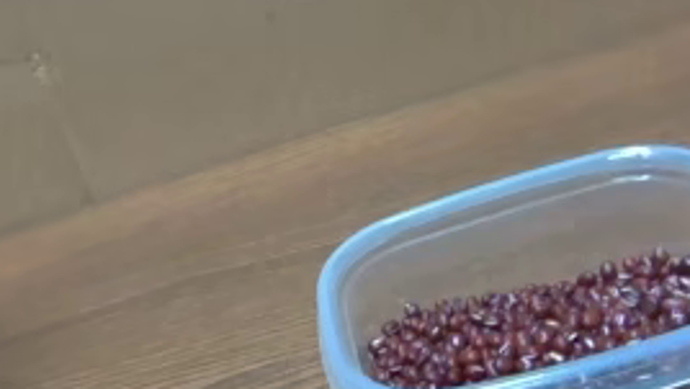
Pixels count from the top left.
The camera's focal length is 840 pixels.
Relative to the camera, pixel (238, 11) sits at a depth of 23in.
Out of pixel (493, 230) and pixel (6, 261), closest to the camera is pixel (493, 230).
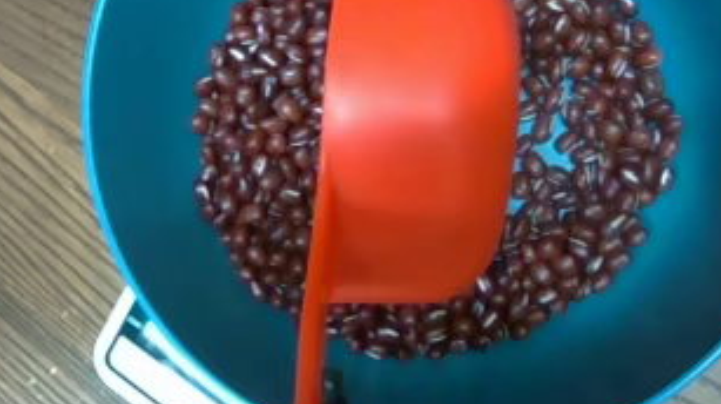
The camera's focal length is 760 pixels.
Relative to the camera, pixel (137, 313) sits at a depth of 11in.
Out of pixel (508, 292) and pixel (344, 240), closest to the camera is pixel (344, 240).
